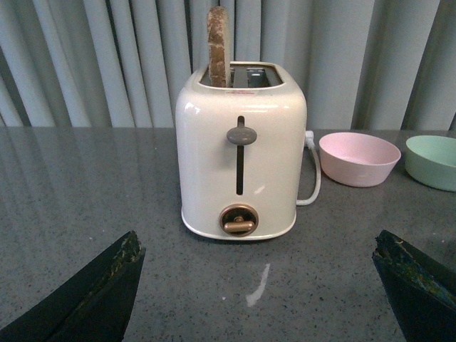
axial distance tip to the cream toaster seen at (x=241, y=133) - 13.4 cm
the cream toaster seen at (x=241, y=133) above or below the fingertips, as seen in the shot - above
